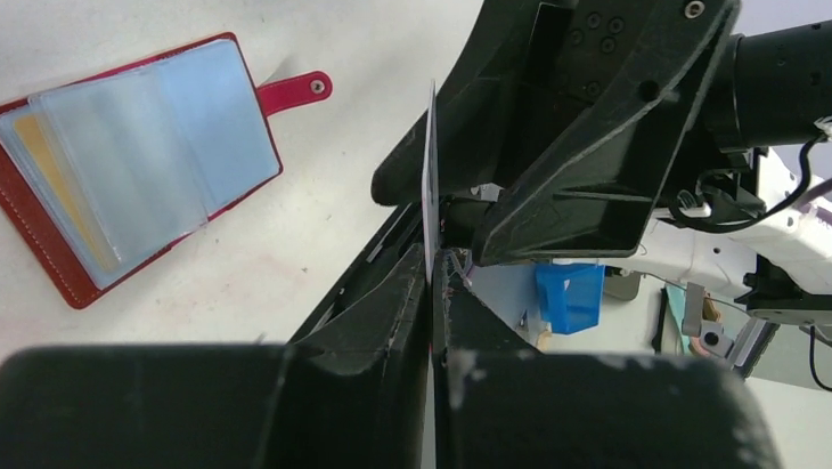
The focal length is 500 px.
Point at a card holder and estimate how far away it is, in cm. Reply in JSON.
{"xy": [135, 148], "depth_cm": 26.5}
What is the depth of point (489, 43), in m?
0.202
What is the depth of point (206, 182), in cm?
30.8
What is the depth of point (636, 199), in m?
0.188
